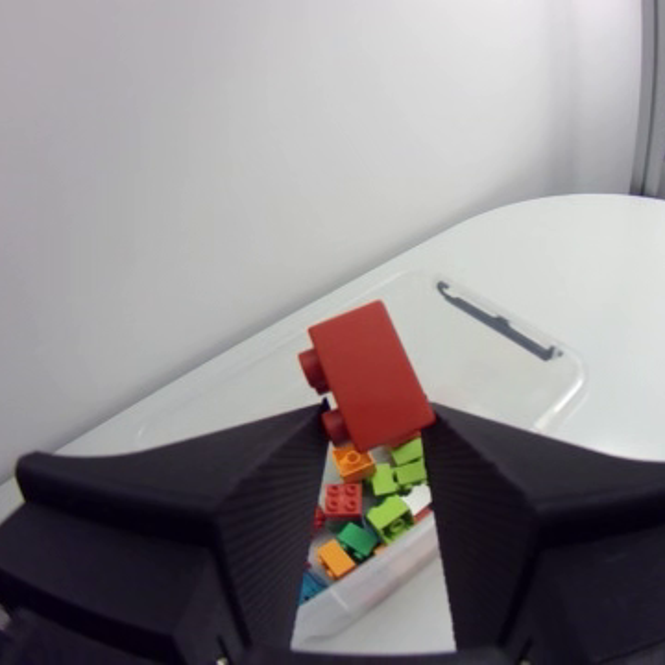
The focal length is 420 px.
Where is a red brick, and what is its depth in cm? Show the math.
Pixel: (370, 370)
Edges: (337, 317), (391, 446)
Apparent span = sqrt((391 - 337)^2 + (446 - 317)^2) = 140 px
Actual span ≈ 3.2 cm
Distance from the camera = focal length * actual span / apparent span = 420 * 3.2 / 140 = 9.6 cm
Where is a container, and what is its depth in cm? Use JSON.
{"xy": [540, 377], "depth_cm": 29.0}
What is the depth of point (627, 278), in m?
0.572
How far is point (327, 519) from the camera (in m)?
0.346
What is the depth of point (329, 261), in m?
0.648
